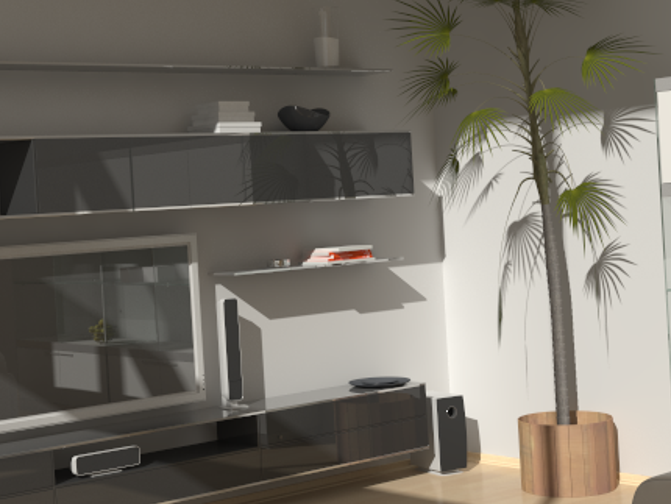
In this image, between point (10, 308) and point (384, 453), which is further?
point (384, 453)

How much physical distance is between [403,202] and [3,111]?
7.39 feet

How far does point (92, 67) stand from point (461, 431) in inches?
99.8

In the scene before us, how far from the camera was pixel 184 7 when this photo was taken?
6.09 metres

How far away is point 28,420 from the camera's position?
214 inches

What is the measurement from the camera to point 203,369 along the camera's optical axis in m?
6.02

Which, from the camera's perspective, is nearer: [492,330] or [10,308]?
[10,308]

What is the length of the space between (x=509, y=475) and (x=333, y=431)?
0.97 meters

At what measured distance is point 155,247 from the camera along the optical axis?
5.86m

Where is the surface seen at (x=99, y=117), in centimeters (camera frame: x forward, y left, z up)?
(578, 100, 57)

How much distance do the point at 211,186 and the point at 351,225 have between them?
112cm

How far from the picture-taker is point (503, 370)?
6884mm

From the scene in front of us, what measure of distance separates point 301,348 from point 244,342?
13.6 inches

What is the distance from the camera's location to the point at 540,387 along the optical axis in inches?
264

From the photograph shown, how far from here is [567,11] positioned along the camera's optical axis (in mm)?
6441

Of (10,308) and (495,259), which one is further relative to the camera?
(495,259)

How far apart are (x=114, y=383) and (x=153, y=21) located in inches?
62.2

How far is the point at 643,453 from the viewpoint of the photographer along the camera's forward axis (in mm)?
6300

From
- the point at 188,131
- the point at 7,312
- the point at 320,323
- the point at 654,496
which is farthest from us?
the point at 320,323

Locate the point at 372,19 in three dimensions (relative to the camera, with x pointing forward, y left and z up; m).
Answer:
(6.84, -0.18, 1.15)

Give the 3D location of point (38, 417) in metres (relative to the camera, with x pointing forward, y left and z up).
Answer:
(5.48, 1.19, -0.66)

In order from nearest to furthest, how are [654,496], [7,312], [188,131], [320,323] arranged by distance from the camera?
[654,496], [7,312], [188,131], [320,323]

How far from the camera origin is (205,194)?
5.78 meters
